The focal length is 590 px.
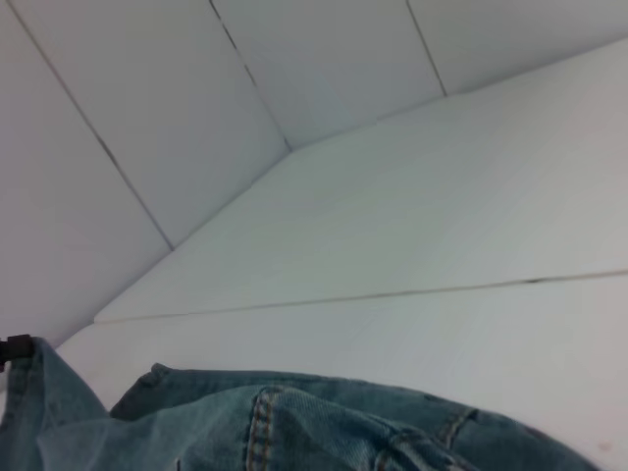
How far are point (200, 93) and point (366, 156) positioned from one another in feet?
1.109

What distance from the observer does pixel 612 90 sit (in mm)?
684

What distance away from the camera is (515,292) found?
1.389 ft

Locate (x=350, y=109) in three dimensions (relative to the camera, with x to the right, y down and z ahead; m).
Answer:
(0.058, -0.242, 1.128)

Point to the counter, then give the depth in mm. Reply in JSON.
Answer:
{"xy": [442, 324], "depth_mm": 433}

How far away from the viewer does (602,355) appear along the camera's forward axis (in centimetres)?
33.1

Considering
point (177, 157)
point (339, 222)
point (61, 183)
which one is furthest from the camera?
point (177, 157)

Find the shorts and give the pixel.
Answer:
[294,427]

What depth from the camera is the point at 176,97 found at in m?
1.037

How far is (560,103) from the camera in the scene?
28.78 inches

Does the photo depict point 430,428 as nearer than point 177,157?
Yes

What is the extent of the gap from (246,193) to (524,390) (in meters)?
0.858

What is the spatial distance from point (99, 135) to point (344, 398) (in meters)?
0.689

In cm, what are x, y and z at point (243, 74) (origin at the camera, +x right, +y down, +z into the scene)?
(-14.8, -31.6, 115.7)

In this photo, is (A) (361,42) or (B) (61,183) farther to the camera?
(A) (361,42)

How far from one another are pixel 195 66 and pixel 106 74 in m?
0.179

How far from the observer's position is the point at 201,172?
42.10 inches

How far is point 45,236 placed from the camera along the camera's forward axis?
0.862 m

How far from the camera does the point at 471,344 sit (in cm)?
39.5
